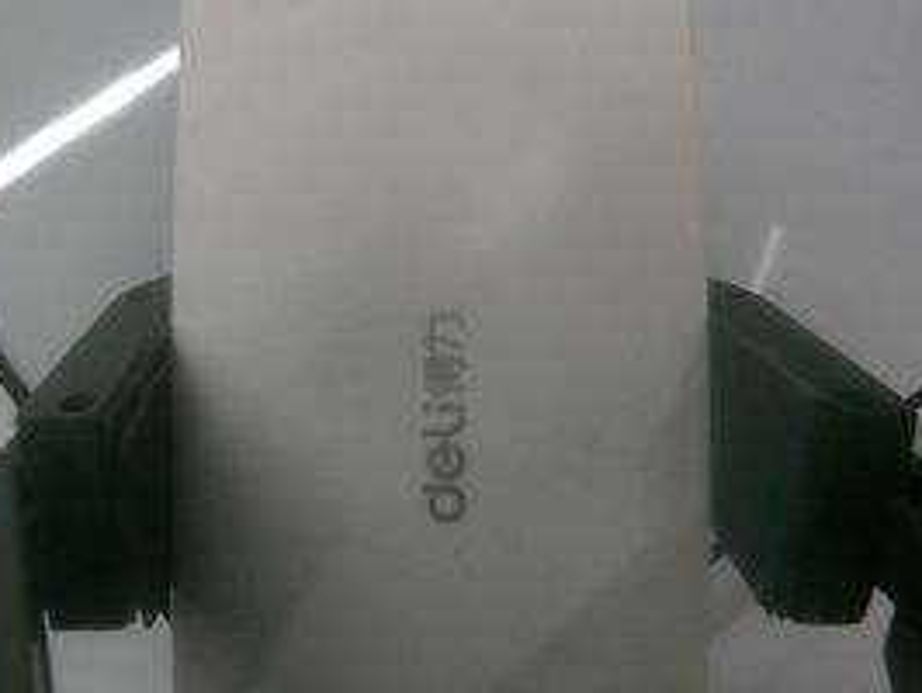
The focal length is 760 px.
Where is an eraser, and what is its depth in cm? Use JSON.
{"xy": [438, 292], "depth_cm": 8.6}
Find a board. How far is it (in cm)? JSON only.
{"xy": [871, 71], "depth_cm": 15.5}
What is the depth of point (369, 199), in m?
0.09
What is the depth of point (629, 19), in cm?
9.0
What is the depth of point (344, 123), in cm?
8.8
